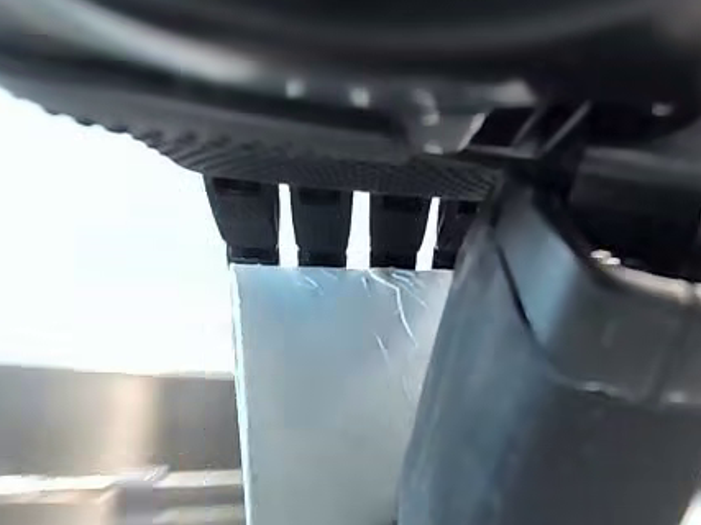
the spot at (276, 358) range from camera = 10.2 centimetres.
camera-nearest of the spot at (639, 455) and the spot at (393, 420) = The spot at (639, 455).
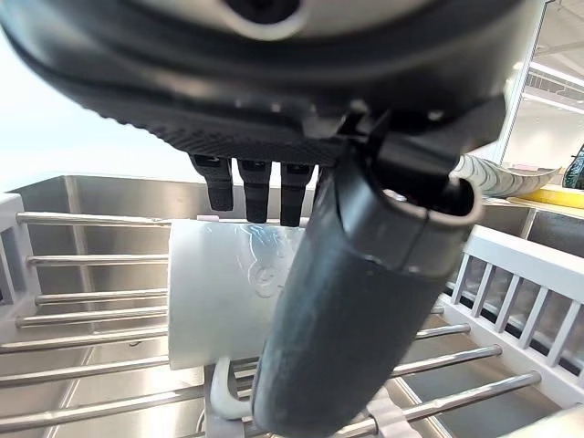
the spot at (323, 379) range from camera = 8.1 centimetres.
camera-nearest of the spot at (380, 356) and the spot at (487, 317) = The spot at (380, 356).
